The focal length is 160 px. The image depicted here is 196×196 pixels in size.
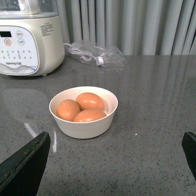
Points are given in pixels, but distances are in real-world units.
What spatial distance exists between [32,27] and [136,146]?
0.375m

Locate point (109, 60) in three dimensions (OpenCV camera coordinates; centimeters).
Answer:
(4.2, -13.3, 57.5)

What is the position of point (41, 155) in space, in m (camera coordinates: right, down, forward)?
(-0.031, 0.032, 0.089)

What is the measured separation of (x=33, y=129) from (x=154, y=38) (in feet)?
1.986

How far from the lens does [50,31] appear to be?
0.455m

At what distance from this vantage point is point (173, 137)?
271 mm

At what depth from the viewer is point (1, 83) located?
0.476m

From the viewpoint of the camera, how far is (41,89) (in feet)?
1.426

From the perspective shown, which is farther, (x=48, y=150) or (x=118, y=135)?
(x=118, y=135)

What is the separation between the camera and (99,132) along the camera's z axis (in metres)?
0.265

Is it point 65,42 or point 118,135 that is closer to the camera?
point 118,135

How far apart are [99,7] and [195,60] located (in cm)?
42.1

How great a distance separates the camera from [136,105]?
14.05 inches

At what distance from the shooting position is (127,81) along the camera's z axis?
18.44 inches

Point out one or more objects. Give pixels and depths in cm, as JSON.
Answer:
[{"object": "round white bowl", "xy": [83, 126], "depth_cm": 24.1}]

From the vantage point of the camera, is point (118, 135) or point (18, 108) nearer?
point (118, 135)

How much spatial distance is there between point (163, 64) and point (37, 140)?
59.1cm

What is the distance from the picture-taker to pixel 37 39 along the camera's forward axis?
16.61 inches
